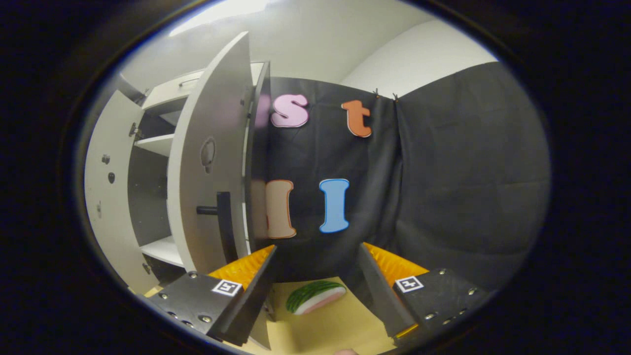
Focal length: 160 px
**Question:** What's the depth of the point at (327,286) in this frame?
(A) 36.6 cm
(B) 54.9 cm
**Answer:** (B) 54.9 cm

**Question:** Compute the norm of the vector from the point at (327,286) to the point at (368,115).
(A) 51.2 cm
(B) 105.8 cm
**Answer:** (B) 105.8 cm

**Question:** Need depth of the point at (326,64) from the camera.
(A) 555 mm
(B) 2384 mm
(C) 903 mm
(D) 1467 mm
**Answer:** (D) 1467 mm

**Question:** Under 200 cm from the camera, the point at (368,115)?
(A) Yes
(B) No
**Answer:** (A) Yes

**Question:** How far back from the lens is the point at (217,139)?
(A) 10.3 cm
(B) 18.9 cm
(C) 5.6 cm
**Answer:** (B) 18.9 cm

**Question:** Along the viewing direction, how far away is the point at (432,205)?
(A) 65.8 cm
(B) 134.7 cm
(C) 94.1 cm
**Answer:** (A) 65.8 cm

